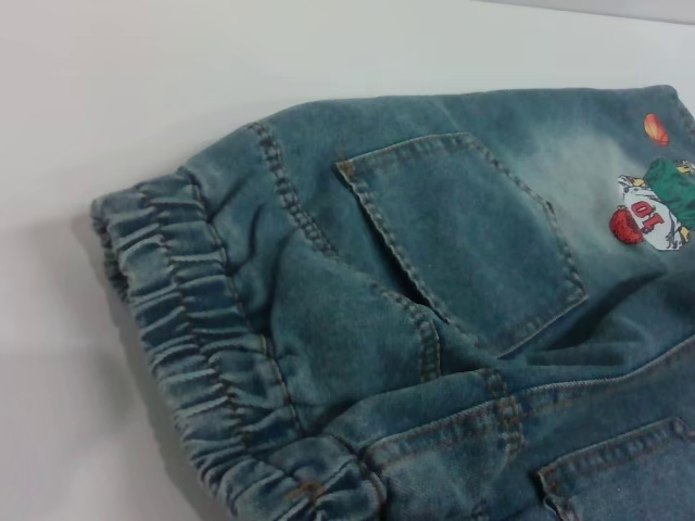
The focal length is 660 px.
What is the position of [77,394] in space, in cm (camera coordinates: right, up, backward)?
(-9.5, -4.7, -23.9)

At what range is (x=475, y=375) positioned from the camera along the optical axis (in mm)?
282

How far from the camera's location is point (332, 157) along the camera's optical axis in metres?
0.335

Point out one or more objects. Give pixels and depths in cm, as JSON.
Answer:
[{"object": "gathered waist", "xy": [186, 315], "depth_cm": 25.5}, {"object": "back pocket", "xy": [467, 238], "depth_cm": 35.5}]

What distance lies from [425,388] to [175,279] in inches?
4.33

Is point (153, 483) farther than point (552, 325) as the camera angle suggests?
No

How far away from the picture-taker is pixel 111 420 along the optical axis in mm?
240

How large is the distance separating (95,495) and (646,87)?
1.689 feet

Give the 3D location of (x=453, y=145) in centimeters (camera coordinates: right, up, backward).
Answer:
(6.5, 7.0, -38.7)

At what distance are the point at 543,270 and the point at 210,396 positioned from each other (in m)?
0.208

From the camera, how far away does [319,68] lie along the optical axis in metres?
0.377

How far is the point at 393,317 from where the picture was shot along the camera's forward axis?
27.9cm

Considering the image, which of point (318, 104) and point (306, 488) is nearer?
point (306, 488)

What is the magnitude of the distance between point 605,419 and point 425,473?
10.9 cm

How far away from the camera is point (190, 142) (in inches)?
12.30

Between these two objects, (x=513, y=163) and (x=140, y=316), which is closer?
(x=140, y=316)

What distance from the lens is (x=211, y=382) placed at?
0.818ft

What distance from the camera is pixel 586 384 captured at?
30.3cm
